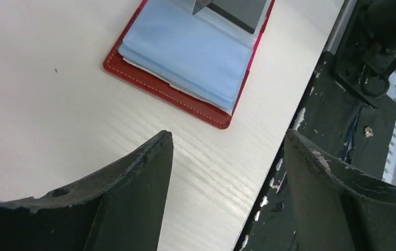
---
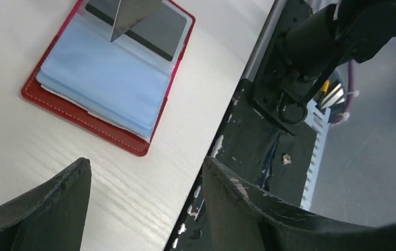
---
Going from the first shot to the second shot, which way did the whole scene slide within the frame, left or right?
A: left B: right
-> A
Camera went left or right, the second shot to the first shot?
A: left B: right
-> A
